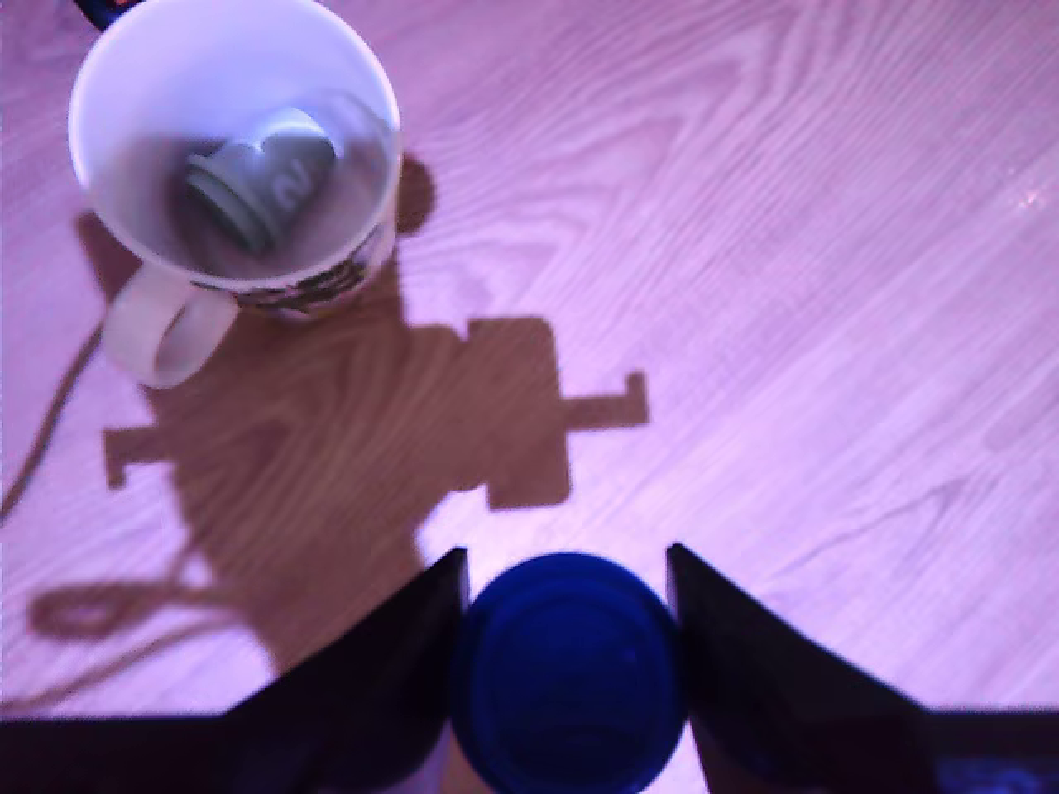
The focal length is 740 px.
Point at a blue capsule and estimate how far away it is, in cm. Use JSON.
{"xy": [565, 669], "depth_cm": 9.9}
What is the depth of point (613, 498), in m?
0.28
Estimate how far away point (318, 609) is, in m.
0.26
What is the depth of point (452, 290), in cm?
27.8
